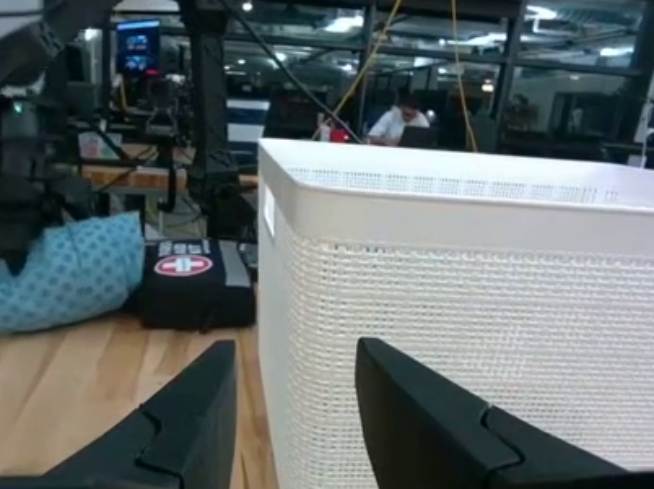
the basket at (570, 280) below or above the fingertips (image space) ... above
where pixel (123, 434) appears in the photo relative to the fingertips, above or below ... below
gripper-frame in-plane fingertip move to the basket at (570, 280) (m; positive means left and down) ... [-0.13, 0.03]
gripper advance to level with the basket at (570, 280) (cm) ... 12
